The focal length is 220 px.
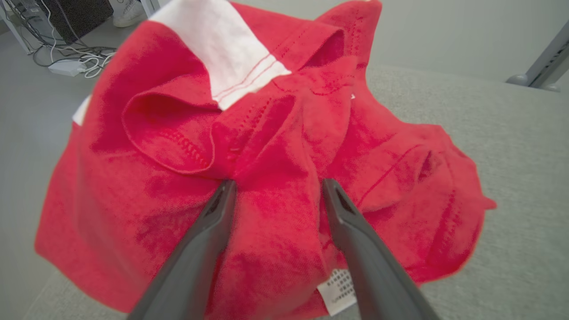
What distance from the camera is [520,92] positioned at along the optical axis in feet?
0.763

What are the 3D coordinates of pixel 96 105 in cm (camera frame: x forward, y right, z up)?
(9.7, -8.7, 3.0)

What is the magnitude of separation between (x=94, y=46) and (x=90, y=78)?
459mm

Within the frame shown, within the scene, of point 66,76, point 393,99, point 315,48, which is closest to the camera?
point 315,48

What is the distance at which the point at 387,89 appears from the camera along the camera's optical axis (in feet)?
0.789

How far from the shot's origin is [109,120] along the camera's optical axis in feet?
0.321

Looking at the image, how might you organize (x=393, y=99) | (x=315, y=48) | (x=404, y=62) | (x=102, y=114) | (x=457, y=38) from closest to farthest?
(x=102, y=114) → (x=315, y=48) → (x=393, y=99) → (x=457, y=38) → (x=404, y=62)

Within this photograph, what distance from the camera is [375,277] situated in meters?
0.060

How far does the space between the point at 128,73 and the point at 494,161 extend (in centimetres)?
25.0

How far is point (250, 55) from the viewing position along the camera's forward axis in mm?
116

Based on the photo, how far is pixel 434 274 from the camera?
0.103 meters

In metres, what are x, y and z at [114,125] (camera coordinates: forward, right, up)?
(0.097, -0.078, 0.020)

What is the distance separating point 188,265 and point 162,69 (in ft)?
0.317

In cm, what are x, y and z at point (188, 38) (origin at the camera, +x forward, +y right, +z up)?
(11.0, -5.0, 6.8)

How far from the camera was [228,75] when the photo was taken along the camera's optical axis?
11.6 centimetres

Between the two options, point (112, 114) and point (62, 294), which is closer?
point (112, 114)

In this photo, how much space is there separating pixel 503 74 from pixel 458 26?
17.1 centimetres

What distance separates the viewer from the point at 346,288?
0.340ft

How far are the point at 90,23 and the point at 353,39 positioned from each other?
2059 mm

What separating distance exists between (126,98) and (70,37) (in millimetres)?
1872

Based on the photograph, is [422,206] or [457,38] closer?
[422,206]

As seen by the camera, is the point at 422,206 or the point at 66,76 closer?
the point at 422,206

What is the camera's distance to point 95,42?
1.319 metres
